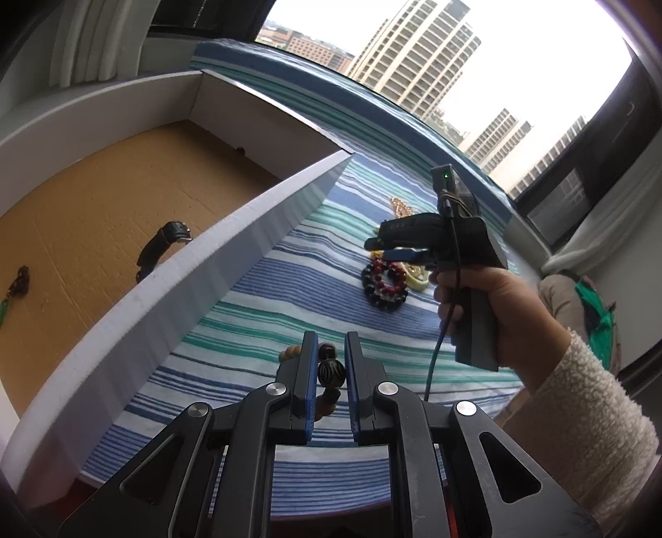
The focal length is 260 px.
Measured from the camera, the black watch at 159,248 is 6 inches away.
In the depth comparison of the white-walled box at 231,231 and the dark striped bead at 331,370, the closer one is the dark striped bead.
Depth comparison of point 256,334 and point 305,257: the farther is point 305,257.
